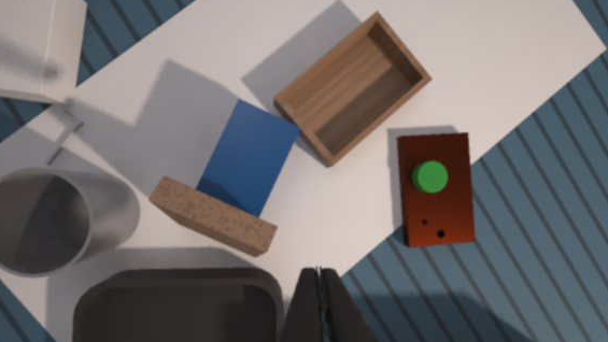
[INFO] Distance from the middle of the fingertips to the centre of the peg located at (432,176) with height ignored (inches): 5.2
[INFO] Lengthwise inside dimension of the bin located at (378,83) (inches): 4.2
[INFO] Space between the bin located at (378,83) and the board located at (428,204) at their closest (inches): 0.9
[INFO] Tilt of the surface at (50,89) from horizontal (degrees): 90
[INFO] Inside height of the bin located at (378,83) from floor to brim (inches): 0.8
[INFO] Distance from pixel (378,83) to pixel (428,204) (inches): 4.9
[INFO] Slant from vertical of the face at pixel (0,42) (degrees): 90
